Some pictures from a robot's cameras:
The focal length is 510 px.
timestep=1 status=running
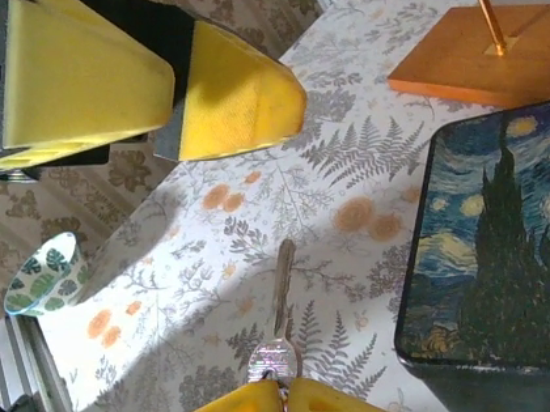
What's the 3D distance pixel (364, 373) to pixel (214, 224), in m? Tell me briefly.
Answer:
approx 0.288 metres
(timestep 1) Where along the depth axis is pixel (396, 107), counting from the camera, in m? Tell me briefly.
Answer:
Close to 0.544 metres.
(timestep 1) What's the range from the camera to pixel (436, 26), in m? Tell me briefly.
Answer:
Somewhere near 0.569 metres.
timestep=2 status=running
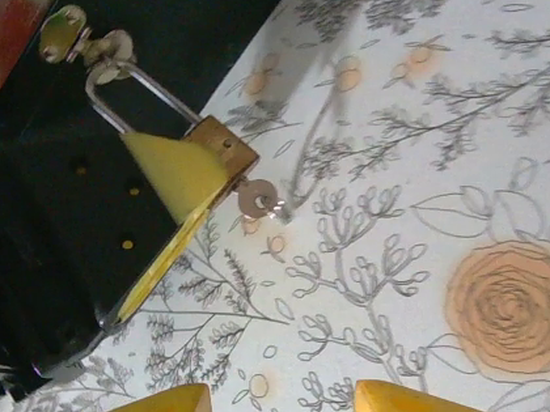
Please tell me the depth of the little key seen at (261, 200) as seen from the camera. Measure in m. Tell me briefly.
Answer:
About 0.201 metres.
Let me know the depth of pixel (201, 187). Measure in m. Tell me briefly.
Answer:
Estimated at 0.172 metres.
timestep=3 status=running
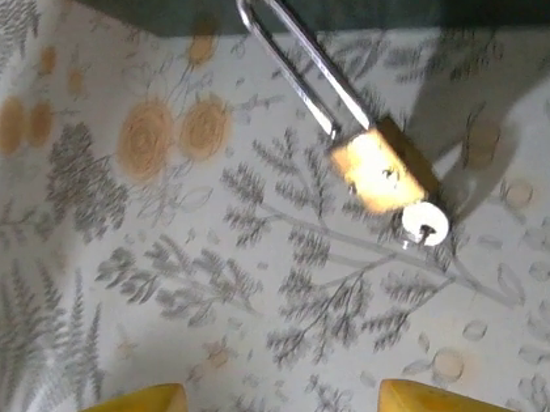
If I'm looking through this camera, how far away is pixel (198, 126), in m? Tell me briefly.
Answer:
0.230 metres from the camera.
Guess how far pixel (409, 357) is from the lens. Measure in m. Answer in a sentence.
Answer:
I'd say 0.161 metres.
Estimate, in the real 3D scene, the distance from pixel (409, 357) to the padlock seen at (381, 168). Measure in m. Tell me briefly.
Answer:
Around 0.062 metres, point to point.
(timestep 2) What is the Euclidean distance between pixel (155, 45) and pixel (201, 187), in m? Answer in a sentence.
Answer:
It comes to 0.077 metres.
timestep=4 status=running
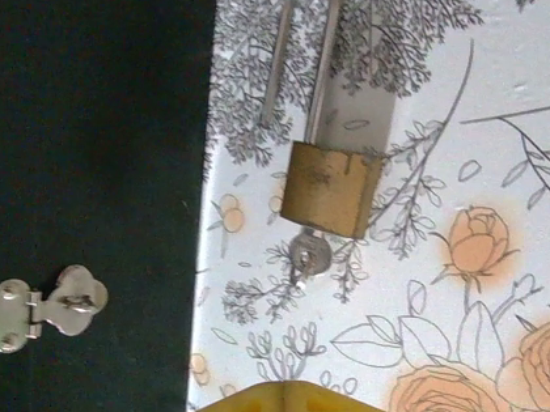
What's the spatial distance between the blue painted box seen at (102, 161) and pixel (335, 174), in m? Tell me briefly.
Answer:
Somewhere around 0.074 metres.
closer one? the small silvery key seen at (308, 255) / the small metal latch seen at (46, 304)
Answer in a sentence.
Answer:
The nearer one is the small metal latch.
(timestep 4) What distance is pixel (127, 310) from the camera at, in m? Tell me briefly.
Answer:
About 0.183 metres.
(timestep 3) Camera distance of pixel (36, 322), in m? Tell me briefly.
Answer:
0.302 metres.
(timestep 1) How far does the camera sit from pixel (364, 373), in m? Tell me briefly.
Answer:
0.361 metres, roughly.
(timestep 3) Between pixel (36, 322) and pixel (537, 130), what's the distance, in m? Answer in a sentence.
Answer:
The distance is about 0.283 metres.
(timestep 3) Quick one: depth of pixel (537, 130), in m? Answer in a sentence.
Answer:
I'd estimate 0.144 metres.
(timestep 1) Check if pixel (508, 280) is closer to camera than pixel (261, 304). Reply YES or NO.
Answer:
YES
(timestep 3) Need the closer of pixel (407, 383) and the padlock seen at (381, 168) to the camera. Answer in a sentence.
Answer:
Pretty sure it's pixel (407, 383).
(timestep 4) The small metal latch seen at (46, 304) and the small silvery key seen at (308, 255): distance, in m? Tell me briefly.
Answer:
Estimated: 0.085 metres.
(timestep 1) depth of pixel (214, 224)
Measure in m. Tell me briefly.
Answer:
0.595 metres, roughly.
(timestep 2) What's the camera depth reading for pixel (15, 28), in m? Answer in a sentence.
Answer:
I'd estimate 0.193 metres.
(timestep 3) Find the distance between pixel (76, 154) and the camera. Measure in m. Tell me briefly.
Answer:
Maybe 0.290 metres.
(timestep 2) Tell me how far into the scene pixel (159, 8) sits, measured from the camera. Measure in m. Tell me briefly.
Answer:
Looks like 0.203 metres.
